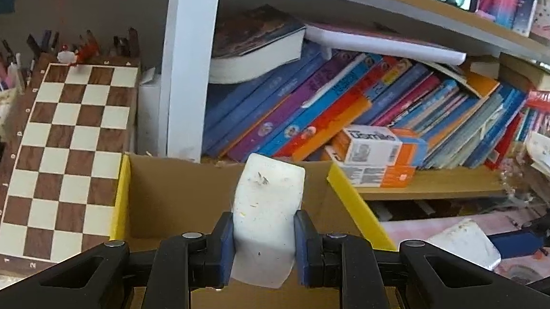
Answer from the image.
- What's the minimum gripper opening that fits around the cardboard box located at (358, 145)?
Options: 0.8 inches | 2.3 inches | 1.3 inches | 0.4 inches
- 2.3 inches
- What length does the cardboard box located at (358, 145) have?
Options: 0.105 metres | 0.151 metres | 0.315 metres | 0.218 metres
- 0.105 metres
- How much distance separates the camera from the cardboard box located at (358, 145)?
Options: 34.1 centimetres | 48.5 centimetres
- 48.5 centimetres
